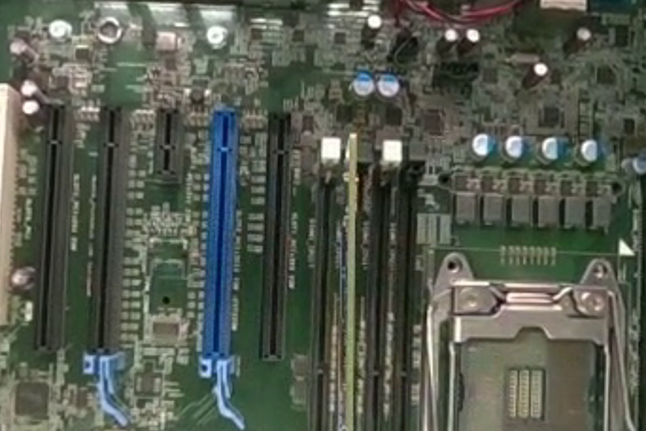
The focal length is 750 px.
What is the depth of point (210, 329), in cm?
27.0
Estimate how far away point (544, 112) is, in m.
0.29
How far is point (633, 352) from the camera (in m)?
0.28
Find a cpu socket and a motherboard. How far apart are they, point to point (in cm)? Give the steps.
Cpu socket: pixel (527, 428), depth ≈ 27.9 cm
Motherboard: pixel (250, 261), depth ≈ 28.0 cm
Offset across the image ≈ 12.2 cm
Depth offset = 28.0 − 27.9 = 0.1 cm
Distance = √(offset across the image² + depth offset²) = √(12.2² + 0.1²) = 12.2 cm
